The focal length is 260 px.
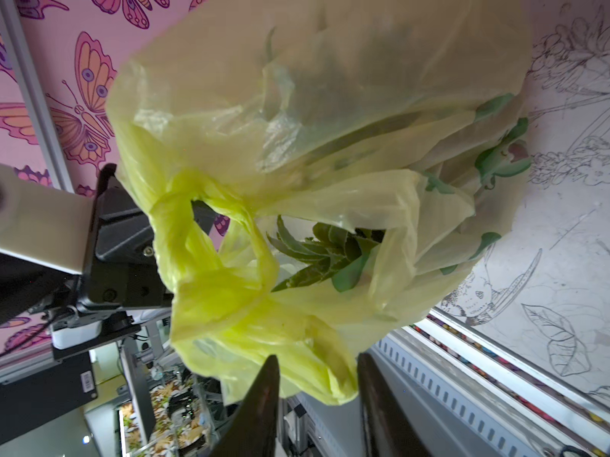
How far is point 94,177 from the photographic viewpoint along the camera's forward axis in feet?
2.033

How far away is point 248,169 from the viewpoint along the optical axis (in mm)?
110

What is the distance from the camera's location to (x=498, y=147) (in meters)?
0.163

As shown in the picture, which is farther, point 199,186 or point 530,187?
point 530,187

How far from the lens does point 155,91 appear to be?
0.098 m

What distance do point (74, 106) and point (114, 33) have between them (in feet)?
0.554

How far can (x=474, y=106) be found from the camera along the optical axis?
0.415 feet

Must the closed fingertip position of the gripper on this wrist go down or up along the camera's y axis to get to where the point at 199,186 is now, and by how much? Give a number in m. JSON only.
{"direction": "up", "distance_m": 0.066}

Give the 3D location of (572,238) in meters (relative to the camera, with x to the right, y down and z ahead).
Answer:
(0.226, 0.008, 0.206)

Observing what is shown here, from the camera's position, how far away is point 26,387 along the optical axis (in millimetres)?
726

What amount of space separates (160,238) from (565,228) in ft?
0.978

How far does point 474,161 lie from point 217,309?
174mm

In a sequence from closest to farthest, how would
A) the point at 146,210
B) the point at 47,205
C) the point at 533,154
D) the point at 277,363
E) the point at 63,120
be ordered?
the point at 277,363, the point at 146,210, the point at 47,205, the point at 533,154, the point at 63,120

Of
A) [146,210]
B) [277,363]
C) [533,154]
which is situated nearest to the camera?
[277,363]

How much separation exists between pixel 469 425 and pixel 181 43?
1.506ft

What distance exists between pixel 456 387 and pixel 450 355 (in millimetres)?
39

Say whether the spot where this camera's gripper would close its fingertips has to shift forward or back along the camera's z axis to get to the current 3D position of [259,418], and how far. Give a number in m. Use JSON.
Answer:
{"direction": "back", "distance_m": 0.028}

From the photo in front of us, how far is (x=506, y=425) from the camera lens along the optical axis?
0.935 feet

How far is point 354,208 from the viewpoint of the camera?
106 millimetres

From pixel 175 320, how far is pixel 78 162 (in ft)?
2.273

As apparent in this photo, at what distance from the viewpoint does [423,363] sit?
0.361 meters

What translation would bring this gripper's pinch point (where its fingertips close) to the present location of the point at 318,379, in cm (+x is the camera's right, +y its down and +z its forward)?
(0.0, 0.5, 0.3)

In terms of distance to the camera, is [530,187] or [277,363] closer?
[277,363]

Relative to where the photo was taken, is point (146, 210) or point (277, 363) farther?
point (146, 210)

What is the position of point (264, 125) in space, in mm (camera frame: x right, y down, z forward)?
(-15, -37, 99)

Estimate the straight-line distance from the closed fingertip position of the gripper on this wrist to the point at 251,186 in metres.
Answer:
0.075

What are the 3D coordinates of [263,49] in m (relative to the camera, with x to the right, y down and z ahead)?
(-0.016, -0.065, 0.099)
